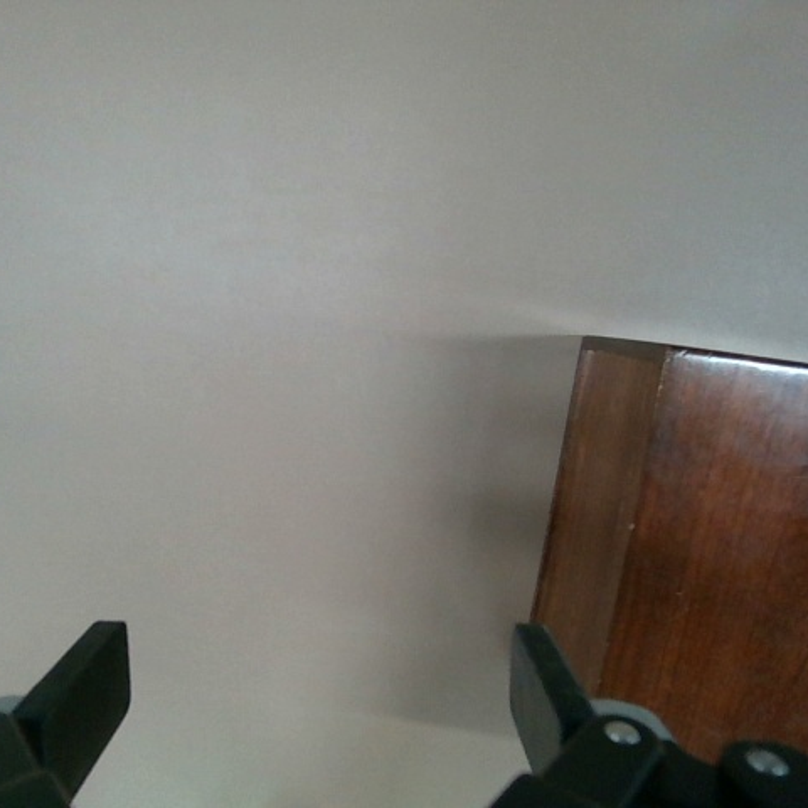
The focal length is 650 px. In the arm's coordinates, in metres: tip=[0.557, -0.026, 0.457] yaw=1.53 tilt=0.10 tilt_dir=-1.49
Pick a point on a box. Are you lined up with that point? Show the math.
Box: at (726, 558)
Going straight down, the gripper lands at: (396, 428)
Gap right in the image ~ 0.211 m
Gap up in the image ~ -0.056 m
Image right, in the arm's axes = (cos(yaw), sin(yaw)) = (cos(1.53), sin(1.53)) = (0.041, 0.999)
Image up, in the arm's axes = (-sin(yaw), cos(yaw)) = (-0.999, 0.041)
Move = gap right * image right + gap up * image up = 0.211 * (0.041, 0.999) + (-0.056) * (-0.999, 0.041) = (0.065, 0.208) m
New position = tip + move = (0.557, -0.026) + (0.065, 0.208) = (0.622, 0.182) m
Length of the move = sqrt(0.065**2 + 0.208**2) = 0.218 m
Lined up (within 0.02 m)? 0.218 >= 0.02, so no
